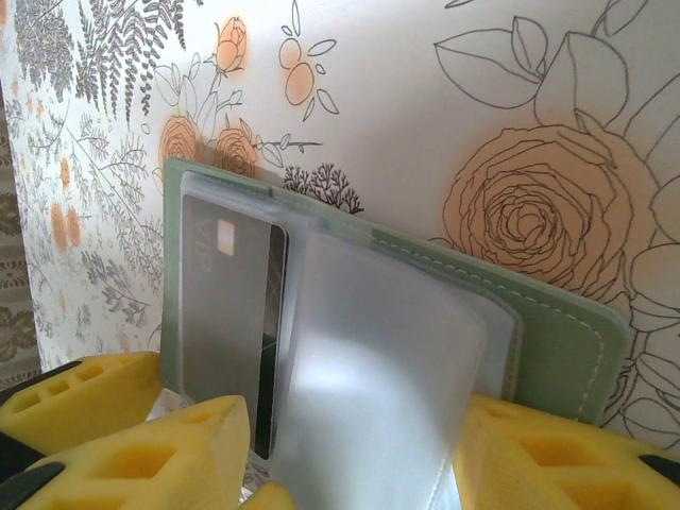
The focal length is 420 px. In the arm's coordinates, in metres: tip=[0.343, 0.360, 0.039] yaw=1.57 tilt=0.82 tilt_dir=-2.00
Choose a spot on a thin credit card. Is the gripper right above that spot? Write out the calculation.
Thin credit card: pixel (235, 252)
Going straight down, the gripper lands at: (381, 394)
Error right in the picture: about -0.057 m
Error up in the picture: about 0.031 m
Picture right, in the arm's axes = (cos(yaw), sin(yaw)) = (cos(1.57), sin(1.57)) = (0.001, 1.000)
Picture up, in the arm's axes = (-sin(yaw), cos(yaw)) = (-1.000, 0.001)
Move = error right * picture right + error up * picture up = -0.057 * (0.001, 1.000) + 0.031 * (-1.000, 0.001) = (-0.031, -0.057) m
Goal = tip + move = (0.343, 0.360) + (-0.031, -0.057) = (0.312, 0.303) m
Length of the move = sqrt((-0.031)^2 + (-0.057)^2) = 0.065 m
Lined up (within 0.02 m)? 0.065 >= 0.02, so no
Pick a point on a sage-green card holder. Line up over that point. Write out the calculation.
Sage-green card holder: pixel (567, 345)
Going straight down, the gripper lands at: (381, 394)
Error right in the picture: about 0.038 m
Error up in the picture: about 0.019 m
Picture right, in the arm's axes = (cos(yaw), sin(yaw)) = (cos(1.57), sin(1.57)) = (0.001, 1.000)
Picture up, in the arm's axes = (-sin(yaw), cos(yaw)) = (-1.000, 0.001)
Move = error right * picture right + error up * picture up = 0.038 * (0.001, 1.000) + 0.019 * (-1.000, 0.001) = (-0.019, 0.038) m
Goal = tip + move = (0.343, 0.360) + (-0.019, 0.038) = (0.324, 0.398) m
Length of the move = sqrt((-0.019)^2 + 0.038^2) = 0.042 m
Lined up already (within 0.02 m)? 0.042 >= 0.02, so no
